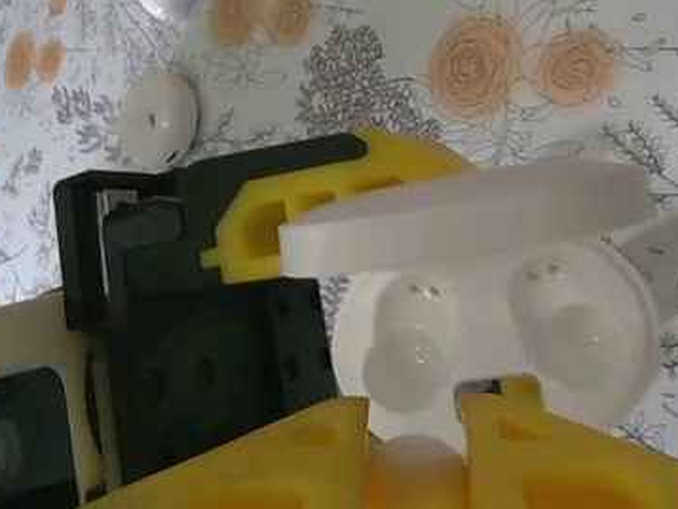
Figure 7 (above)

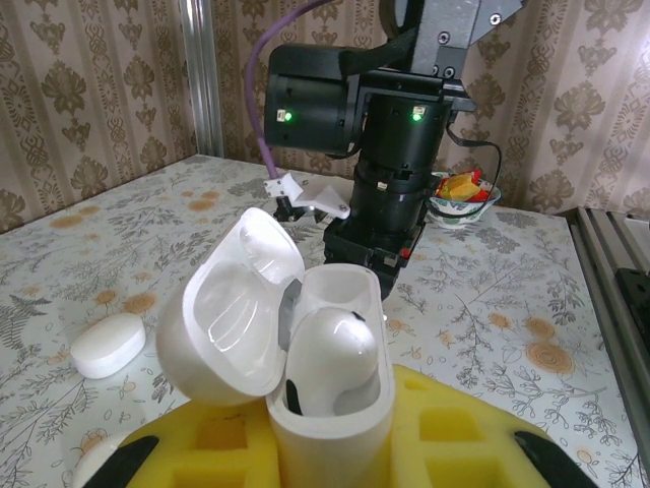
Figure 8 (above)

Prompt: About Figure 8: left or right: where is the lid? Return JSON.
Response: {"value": "left"}

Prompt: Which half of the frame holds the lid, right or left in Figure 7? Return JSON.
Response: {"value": "right"}

